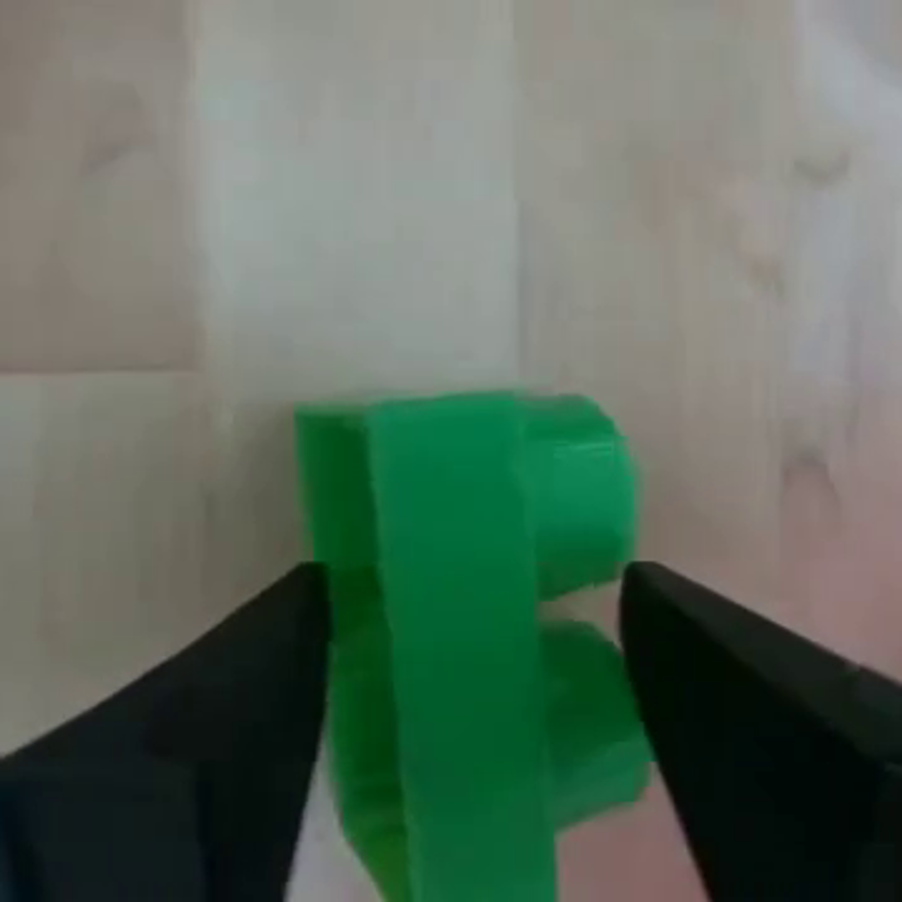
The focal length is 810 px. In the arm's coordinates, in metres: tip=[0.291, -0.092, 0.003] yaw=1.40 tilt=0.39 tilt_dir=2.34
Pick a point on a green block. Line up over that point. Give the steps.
Green block: at (469, 487)
Going straight down, the gripper lands at: (474, 591)
Error right in the image ≈ -0.008 m
Error up in the image ≈ 0.017 m
Image right, in the arm's axes = (cos(yaw), sin(yaw)) = (cos(1.40), sin(1.40)) = (0.170, 0.985)
Image up, in the arm's axes = (-sin(yaw), cos(yaw)) = (-0.985, 0.170)
Move = error right × image right + error up × image up = -0.008 × (0.170, 0.985) + 0.017 × (-0.985, 0.170) = (-0.018, -0.005) m
Goal = tip + move = (0.291, -0.092) + (-0.018, -0.005) = (0.273, -0.097) m
Length of the move = √((-0.018)² + (-0.005)²) = 0.019 m
Lined up before moving (within 0.02 m)? 0.019 < 0.02, so yes
